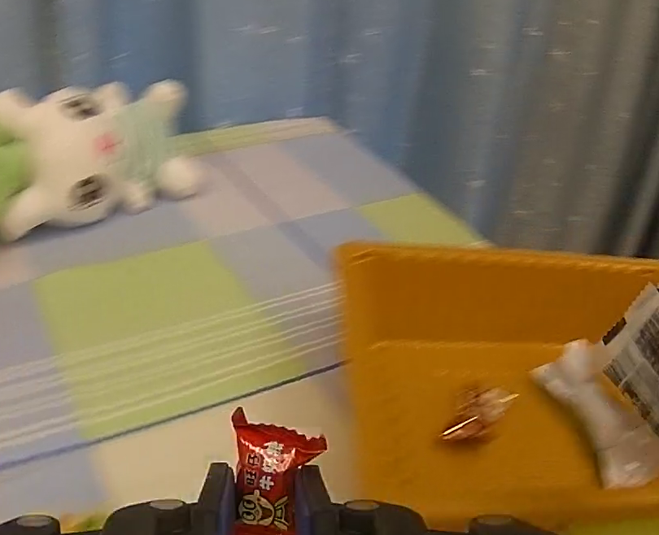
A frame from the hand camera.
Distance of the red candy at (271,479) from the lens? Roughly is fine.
The distance from the camera to the red candy at (271,479) is 142 millimeters.

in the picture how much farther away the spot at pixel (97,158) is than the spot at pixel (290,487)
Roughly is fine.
The extra depth of the spot at pixel (97,158) over the spot at pixel (290,487) is 348 millimeters.

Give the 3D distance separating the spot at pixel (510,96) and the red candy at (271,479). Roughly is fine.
The actual distance between the spot at pixel (510,96) and the red candy at (271,479) is close to 1089 millimeters.

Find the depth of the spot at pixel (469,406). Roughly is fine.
The image puts the spot at pixel (469,406) at a depth of 362 millimeters.

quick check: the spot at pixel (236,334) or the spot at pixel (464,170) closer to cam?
Of the spot at pixel (236,334) and the spot at pixel (464,170), nearest the camera position is the spot at pixel (236,334).

